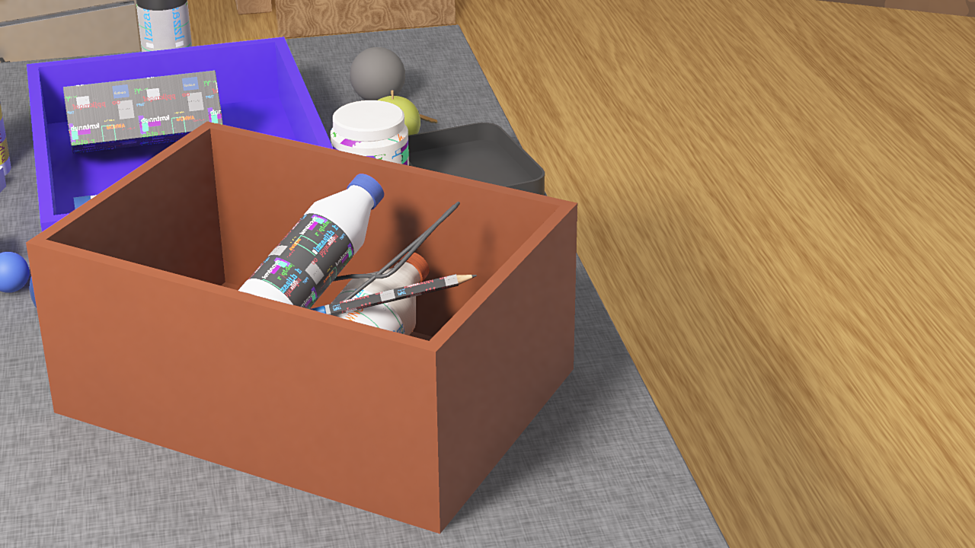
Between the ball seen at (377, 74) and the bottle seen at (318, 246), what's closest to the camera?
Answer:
the bottle
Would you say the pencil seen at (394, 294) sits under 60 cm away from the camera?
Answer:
no
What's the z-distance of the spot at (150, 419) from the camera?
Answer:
about 141 cm
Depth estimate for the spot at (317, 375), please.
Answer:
about 129 cm
